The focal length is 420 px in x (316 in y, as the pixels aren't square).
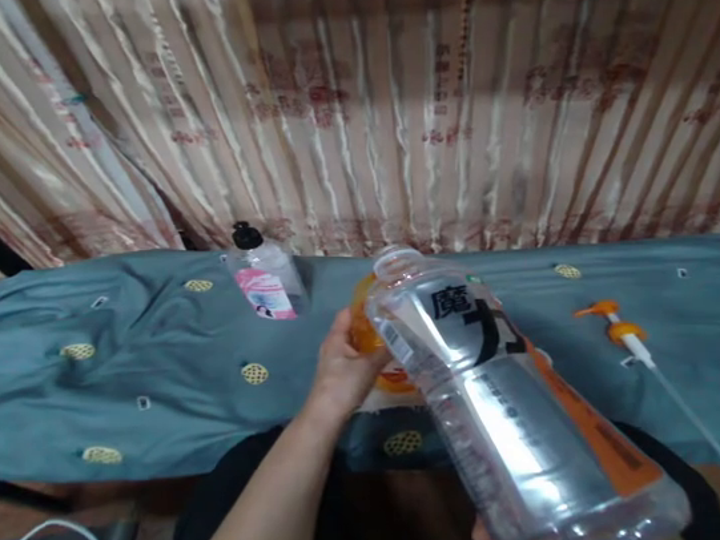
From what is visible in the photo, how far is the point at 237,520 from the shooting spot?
12.15 inches

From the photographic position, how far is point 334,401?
0.363 m

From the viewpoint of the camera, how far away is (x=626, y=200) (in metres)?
1.008

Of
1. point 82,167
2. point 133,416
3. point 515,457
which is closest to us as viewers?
point 515,457

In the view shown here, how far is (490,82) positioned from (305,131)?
0.403 metres

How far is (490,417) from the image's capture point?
20.8 cm

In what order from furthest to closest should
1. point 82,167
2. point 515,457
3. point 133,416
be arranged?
1. point 82,167
2. point 133,416
3. point 515,457

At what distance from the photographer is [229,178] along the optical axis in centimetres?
106.7

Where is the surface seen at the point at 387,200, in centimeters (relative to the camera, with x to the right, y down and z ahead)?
(7.3, -23.3, 104.9)

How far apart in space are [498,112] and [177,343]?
2.700 feet

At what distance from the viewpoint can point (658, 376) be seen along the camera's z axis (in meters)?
0.478

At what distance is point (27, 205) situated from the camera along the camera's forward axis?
1.134 metres

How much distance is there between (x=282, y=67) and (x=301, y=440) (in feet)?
2.706

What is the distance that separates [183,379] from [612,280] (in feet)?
1.960

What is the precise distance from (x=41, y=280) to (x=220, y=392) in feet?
1.221

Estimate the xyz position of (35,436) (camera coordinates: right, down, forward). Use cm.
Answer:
(-34.8, 23.4, 50.0)

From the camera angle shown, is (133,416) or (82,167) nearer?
(133,416)

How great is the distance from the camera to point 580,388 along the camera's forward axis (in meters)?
0.472

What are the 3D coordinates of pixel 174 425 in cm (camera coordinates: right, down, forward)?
(-20.0, 22.0, 49.7)

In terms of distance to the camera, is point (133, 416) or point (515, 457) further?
point (133, 416)

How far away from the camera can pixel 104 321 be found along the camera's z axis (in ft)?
2.032

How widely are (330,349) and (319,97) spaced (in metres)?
0.708
